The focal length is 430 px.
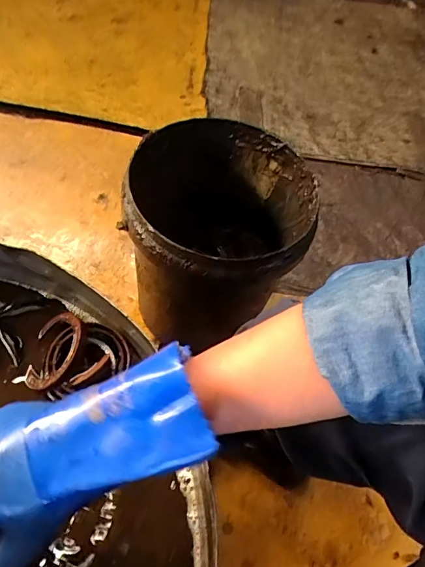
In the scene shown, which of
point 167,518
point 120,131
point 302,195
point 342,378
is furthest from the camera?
point 120,131

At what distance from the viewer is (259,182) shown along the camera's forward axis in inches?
28.16

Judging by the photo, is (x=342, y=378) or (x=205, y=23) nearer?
(x=342, y=378)

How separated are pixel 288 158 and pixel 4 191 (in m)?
0.684

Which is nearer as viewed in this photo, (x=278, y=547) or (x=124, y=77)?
(x=278, y=547)

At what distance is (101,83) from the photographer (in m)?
1.188

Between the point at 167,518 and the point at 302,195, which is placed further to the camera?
the point at 302,195

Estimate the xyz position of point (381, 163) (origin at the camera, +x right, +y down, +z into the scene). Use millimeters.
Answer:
(400, -284, 1014)

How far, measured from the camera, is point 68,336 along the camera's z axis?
1.515 feet

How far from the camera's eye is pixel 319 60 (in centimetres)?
106.0

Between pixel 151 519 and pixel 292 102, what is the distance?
0.956m

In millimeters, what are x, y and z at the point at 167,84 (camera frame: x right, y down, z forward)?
(-118, -526, 1133)

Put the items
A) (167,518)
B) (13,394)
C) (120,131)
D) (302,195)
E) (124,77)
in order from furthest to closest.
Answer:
1. (124,77)
2. (120,131)
3. (302,195)
4. (13,394)
5. (167,518)

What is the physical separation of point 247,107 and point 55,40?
717 millimetres

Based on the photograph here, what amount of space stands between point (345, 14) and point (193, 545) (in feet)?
3.695

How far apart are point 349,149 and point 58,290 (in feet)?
2.526

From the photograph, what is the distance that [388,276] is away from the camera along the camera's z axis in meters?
0.290

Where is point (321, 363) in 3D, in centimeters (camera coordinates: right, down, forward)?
(7.3, 5.4, 28.9)

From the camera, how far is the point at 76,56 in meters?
1.276

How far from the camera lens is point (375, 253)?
3.039 feet

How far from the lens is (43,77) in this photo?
3.950 ft

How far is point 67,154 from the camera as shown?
1.033 metres

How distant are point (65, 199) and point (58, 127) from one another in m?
0.218
